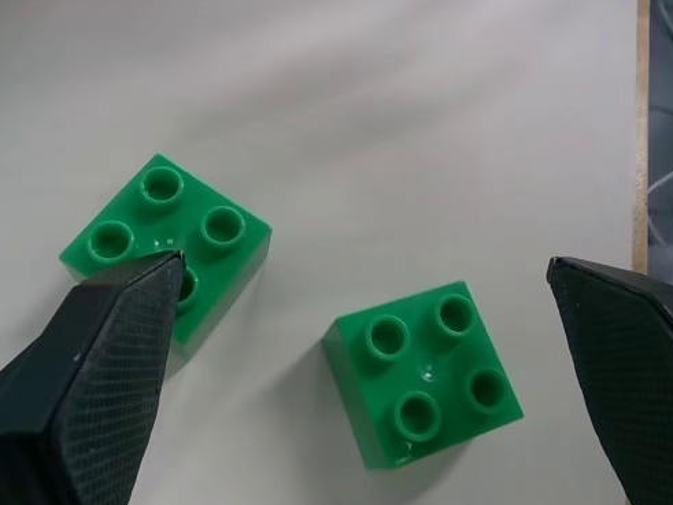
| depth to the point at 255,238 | 0.122m. |
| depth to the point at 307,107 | 0.153m. |
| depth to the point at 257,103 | 0.150m. |
